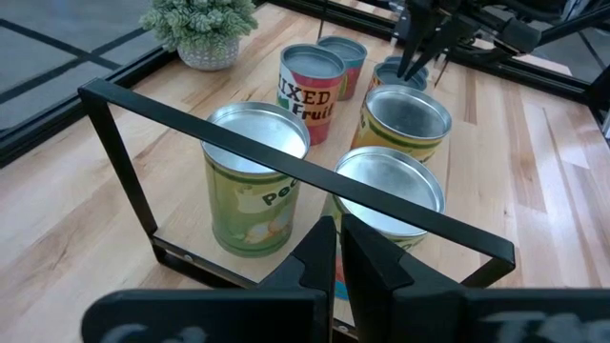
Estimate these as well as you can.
(1) Tell which is farther away: point (433,197) or point (144,181).
Solution: point (144,181)
(2) which is nearer, point (343,125) or point (32,90)
Solution: point (343,125)
(3) the depth at point (193,191)? Answer in cm. Round it.
Solution: 33 centimeters
(4) i need the depth for point (82,47)
Answer in cm. Round it.
Solution: 205 centimeters
(5) need distance point (144,181) to point (193,191)
Answer in cm. Round it.
Solution: 5 centimeters
